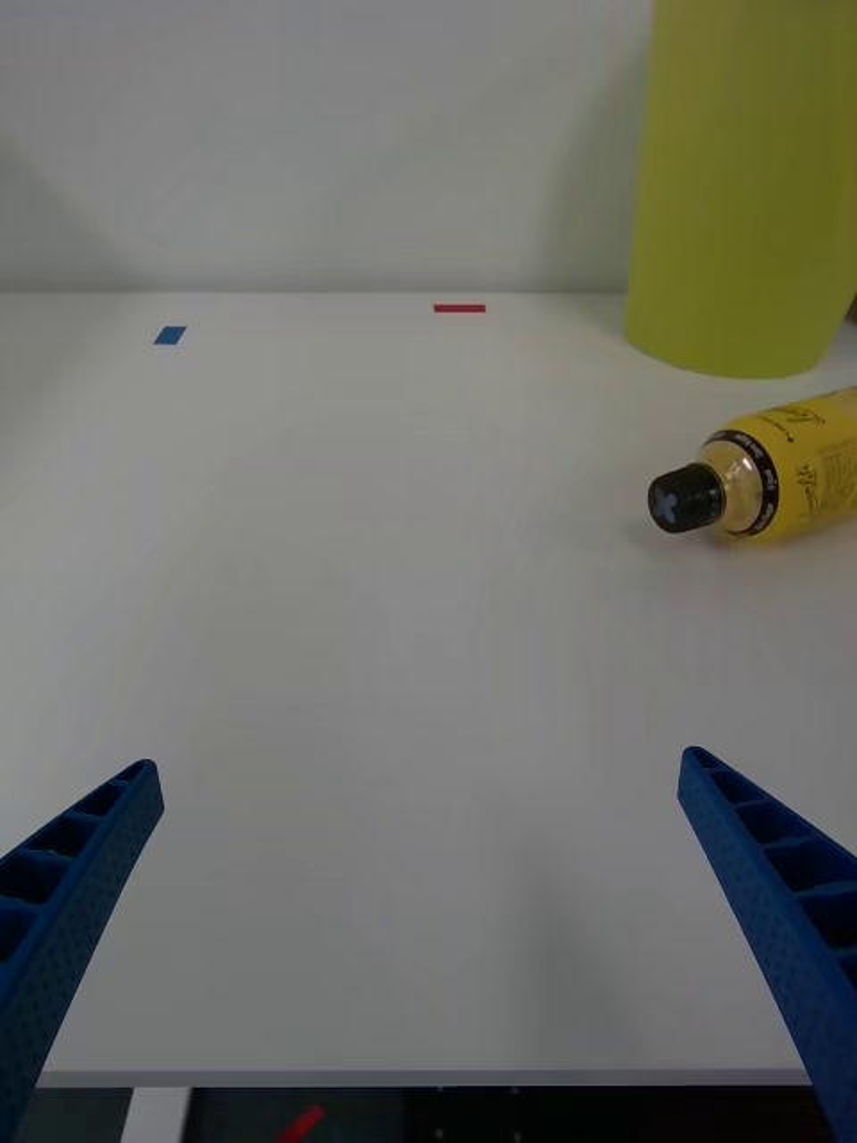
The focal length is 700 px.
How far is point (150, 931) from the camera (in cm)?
21.9
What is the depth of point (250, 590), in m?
0.340
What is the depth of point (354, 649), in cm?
31.1
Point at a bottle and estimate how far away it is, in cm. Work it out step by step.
Pixel: (784, 470)
Edges: (744, 417), (776, 538)
Size in pixels = √((776 - 744)² + (538 - 417)²) = 125 px
Real size ≈ 6.2 cm
Distance from the camera = focal length × real size / size in pixels = 700 × 6.2 / 125 = 34.7 cm
